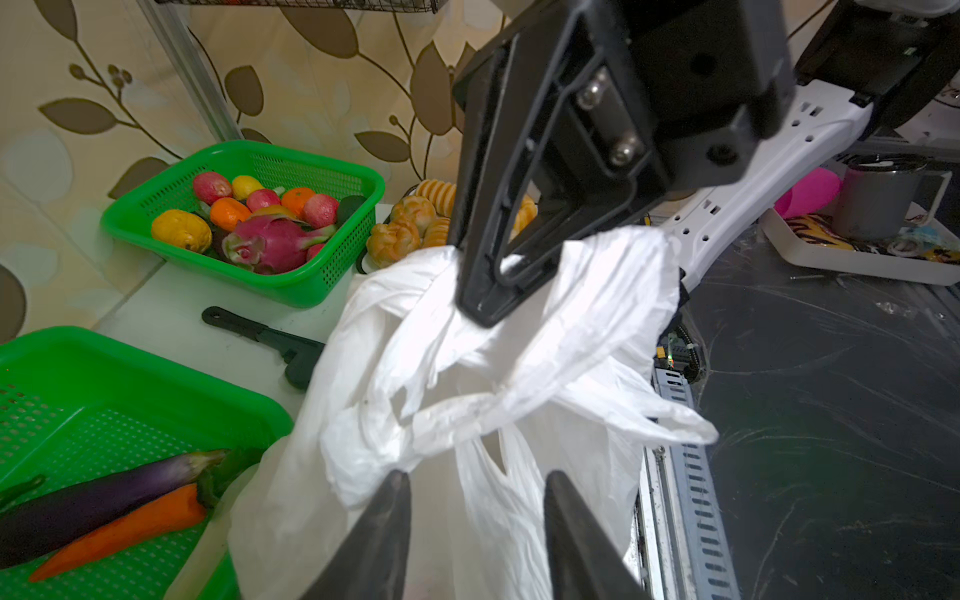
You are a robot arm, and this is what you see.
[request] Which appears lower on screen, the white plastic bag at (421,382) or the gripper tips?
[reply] The gripper tips are lower in the picture.
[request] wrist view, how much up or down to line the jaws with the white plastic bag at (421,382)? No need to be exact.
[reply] Jog 1 in up.
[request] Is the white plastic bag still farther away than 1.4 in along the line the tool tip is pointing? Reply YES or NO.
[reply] NO.
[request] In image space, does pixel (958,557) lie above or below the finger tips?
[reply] In the picture, pixel (958,557) is below the finger tips.
